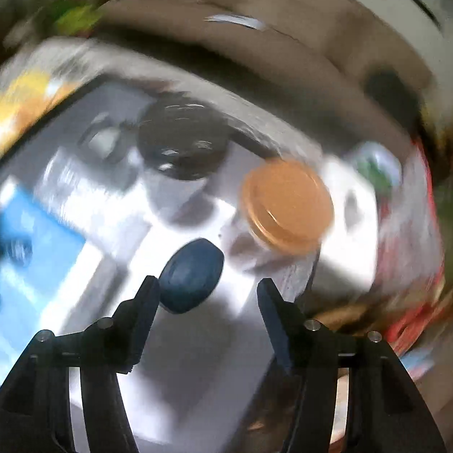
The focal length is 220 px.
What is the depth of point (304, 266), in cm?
19.2
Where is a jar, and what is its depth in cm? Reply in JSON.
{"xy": [284, 212], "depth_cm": 16.0}
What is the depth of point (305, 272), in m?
0.18
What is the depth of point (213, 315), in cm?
24.6
